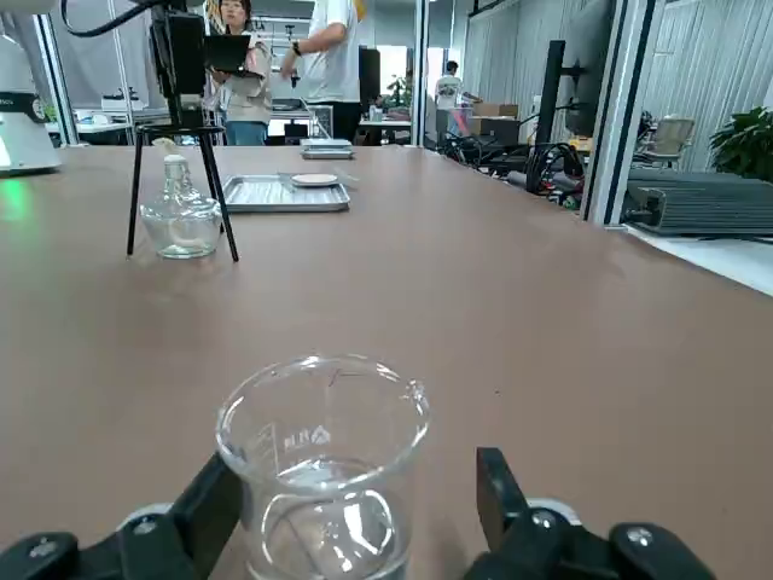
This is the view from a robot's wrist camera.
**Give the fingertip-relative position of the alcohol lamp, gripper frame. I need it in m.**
left: 0.195 m, up: 0.093 m and forward: 0.313 m

